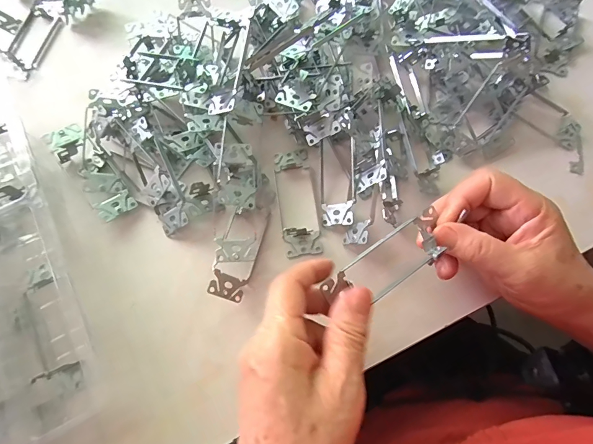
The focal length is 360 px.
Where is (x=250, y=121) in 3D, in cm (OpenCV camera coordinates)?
(-4.3, -9.4, 34.0)

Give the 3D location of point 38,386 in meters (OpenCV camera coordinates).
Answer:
(-0.187, 0.119, 0.263)

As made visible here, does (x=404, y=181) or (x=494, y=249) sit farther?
(x=404, y=181)

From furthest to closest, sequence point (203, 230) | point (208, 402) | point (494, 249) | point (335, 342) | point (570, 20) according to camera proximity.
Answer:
point (570, 20) > point (203, 230) > point (208, 402) > point (494, 249) > point (335, 342)

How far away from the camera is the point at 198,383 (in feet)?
0.989

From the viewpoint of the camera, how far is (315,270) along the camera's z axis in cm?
25.2

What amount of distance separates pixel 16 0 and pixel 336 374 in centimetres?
53.4

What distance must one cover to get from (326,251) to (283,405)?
16.0cm

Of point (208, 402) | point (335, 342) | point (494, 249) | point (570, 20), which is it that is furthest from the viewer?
point (570, 20)

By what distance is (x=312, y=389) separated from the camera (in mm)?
200

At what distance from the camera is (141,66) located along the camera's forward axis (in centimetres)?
34.9

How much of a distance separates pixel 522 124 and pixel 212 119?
29.6cm

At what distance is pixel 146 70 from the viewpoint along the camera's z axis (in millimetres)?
350

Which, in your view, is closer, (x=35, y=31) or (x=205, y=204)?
(x=205, y=204)

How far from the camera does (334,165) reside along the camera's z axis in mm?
358

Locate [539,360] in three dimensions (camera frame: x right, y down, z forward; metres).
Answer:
(0.209, 0.119, 0.312)

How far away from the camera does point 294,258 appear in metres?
0.327

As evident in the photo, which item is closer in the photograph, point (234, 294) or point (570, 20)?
point (234, 294)

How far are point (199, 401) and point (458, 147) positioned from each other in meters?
0.324

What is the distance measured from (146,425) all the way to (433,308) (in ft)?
0.836

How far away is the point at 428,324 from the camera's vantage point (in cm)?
31.3

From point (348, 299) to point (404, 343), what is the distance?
11.8 centimetres

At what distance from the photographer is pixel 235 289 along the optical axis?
0.311 m
